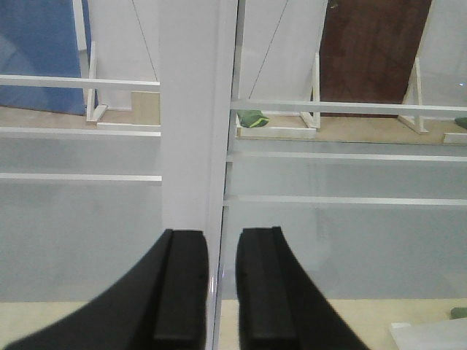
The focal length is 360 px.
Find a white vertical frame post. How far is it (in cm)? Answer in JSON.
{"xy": [197, 36], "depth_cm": 37.4}
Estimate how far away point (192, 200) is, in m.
0.43
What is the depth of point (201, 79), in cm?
37.0
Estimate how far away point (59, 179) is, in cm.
48.3
